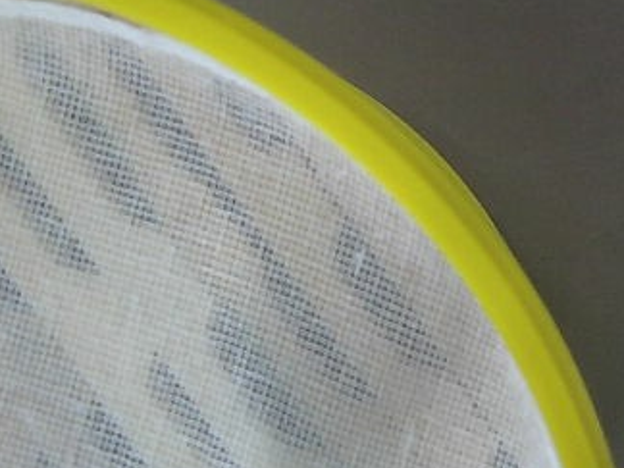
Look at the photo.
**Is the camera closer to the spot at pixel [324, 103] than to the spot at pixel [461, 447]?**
Yes.

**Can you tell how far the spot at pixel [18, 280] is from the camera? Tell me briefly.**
I'd say 16.4 centimetres.

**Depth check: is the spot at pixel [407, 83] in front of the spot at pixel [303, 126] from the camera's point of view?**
No.

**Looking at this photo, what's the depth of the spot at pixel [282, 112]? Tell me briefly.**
14.5 centimetres, roughly.

